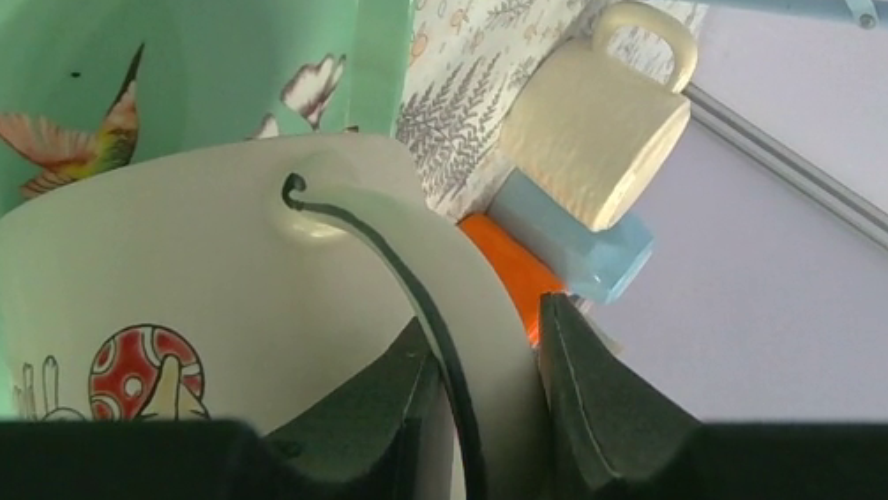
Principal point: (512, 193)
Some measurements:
Tell me where the mug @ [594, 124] is, measured from the fingertips: x, y, z in m, camera axes x right, y down, z forward. Answer: [0.050, -0.059, 0.292]
